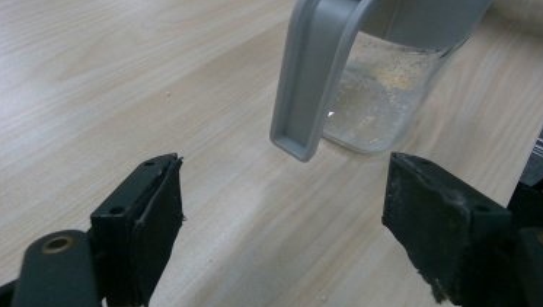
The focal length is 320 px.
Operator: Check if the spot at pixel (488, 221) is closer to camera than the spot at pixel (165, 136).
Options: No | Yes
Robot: Yes
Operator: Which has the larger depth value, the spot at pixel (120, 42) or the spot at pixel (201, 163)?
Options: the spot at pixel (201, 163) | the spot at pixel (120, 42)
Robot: the spot at pixel (120, 42)
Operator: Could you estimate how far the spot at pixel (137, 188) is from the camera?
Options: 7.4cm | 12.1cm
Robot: 7.4cm
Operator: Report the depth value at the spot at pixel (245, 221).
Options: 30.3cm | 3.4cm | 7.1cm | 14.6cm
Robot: 14.6cm
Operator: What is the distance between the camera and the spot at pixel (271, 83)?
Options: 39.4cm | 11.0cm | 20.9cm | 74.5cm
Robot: 20.9cm
